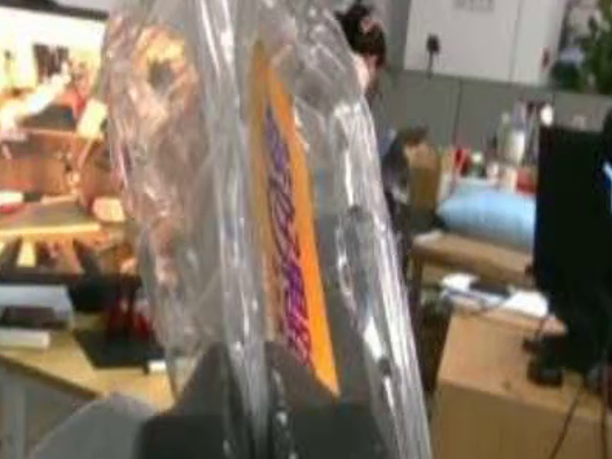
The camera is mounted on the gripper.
Is it point (36, 14) or point (584, 322) that's closer to the camera?
Point (36, 14).

What's the camera depth reading for point (99, 152)? Round it.
Approx. 1.3 metres.

From this vantage point, how far off is point (139, 373)? Round it.
Approx. 1.3 metres.

Estimate the distance between the camera and point (581, 328). Round it.
Approx. 1.6 metres.

How far away from the viewer does point (65, 456) sit? Round it.
Approx. 0.3 metres.

